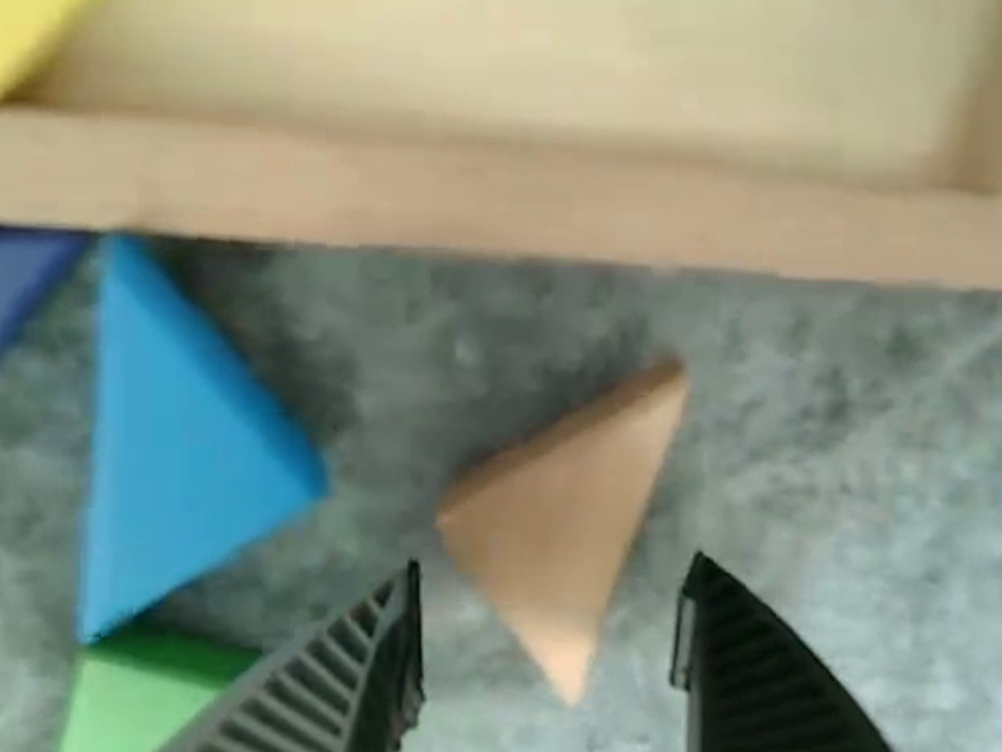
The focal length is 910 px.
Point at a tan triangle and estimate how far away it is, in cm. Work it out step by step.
Location: (565, 513)
Opposite edges: (464, 474), (636, 536)
Span in the image = √((636 - 464)² + (536 - 474)²) = 183 px
Physical span ≈ 2.3 cm
Depth = focal length × physical span / span in the image = 910 × 2.3 / 183 = 11.4 cm
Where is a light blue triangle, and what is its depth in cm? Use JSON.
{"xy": [180, 462], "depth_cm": 9.4}
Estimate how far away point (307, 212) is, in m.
0.085
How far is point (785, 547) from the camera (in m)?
0.122
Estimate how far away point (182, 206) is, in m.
0.083
